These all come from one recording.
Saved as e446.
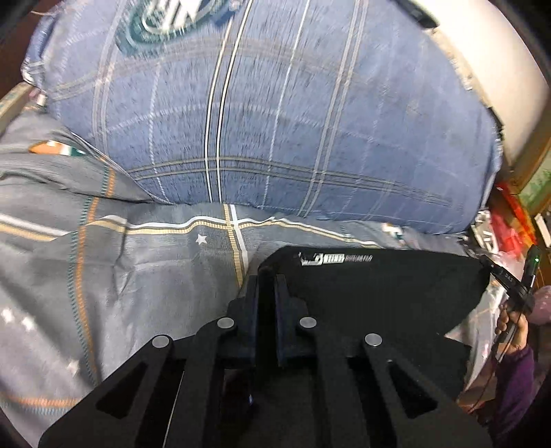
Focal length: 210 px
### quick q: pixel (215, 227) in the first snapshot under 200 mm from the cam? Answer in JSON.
{"answer": false}

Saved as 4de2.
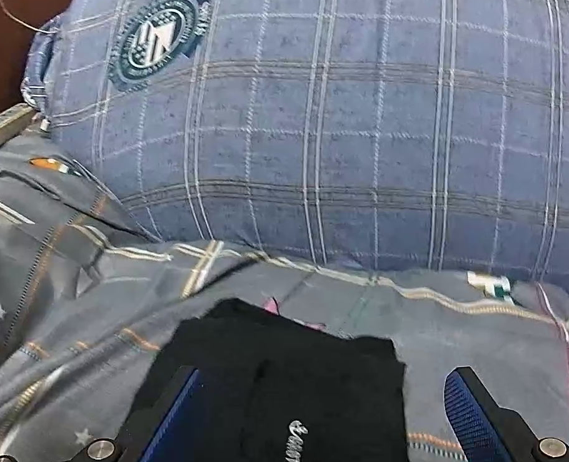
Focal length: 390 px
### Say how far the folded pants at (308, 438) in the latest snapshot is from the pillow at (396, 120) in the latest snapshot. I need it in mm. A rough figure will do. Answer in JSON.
{"answer_mm": 366}

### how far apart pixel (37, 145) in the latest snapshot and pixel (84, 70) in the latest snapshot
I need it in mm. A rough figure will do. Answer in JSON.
{"answer_mm": 134}

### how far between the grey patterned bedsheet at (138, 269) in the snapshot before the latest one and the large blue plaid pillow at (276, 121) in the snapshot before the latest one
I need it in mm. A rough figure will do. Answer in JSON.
{"answer_mm": 256}

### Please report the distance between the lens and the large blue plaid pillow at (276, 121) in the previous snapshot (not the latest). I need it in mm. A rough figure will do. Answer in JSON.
{"answer_mm": 274}

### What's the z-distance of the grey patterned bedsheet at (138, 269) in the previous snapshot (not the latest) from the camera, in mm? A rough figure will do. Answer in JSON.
{"answer_mm": 185}

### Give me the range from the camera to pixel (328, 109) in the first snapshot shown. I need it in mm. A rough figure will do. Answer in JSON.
{"answer_mm": 268}

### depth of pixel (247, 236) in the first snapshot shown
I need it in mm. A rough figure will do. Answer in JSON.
{"answer_mm": 304}

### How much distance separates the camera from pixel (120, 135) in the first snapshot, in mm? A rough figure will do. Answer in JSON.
{"answer_mm": 217}

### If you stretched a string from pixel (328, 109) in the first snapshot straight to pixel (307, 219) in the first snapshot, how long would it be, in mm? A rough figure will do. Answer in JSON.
{"answer_mm": 203}

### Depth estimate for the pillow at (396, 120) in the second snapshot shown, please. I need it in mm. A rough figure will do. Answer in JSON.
{"answer_mm": 436}

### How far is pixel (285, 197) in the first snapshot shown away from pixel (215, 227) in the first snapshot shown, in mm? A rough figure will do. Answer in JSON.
{"answer_mm": 138}

